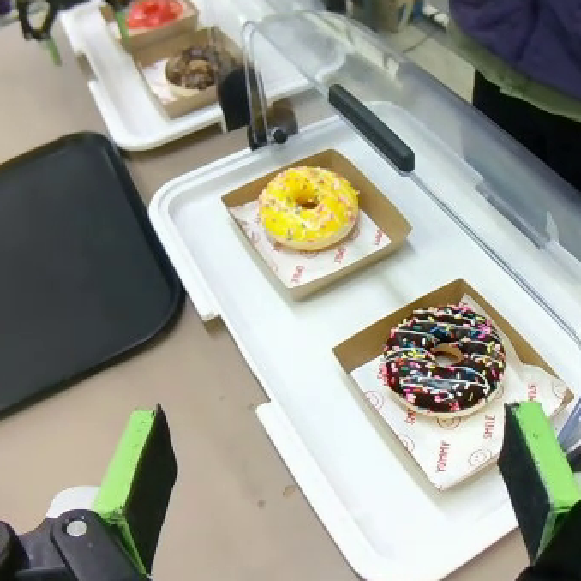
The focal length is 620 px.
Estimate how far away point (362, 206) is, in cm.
60.4
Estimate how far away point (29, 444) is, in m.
0.442
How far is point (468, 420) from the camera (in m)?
0.454
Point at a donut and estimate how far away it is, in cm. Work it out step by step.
Position in the image: (453, 331)
Edges: (381, 360), (504, 360)
Size in pixels = 504 - 381 = 123 px
Real size ≈ 9.3 cm
Distance from the camera = focal length * real size / size in pixels = 620 * 9.3 / 123 = 46.9 cm
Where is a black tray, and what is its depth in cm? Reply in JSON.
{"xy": [50, 278], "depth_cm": 56.3}
